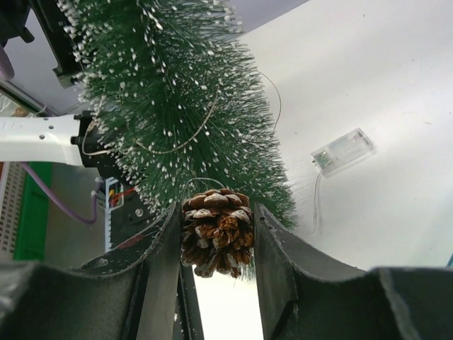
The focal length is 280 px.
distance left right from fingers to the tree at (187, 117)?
Around 1.7 centimetres to the left.
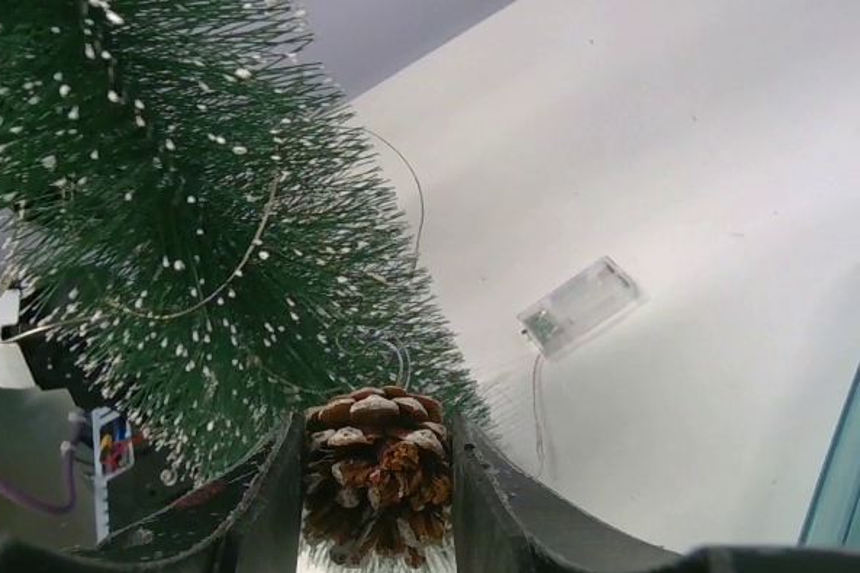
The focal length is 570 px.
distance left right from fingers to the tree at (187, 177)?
Around 4.6 centimetres to the left.
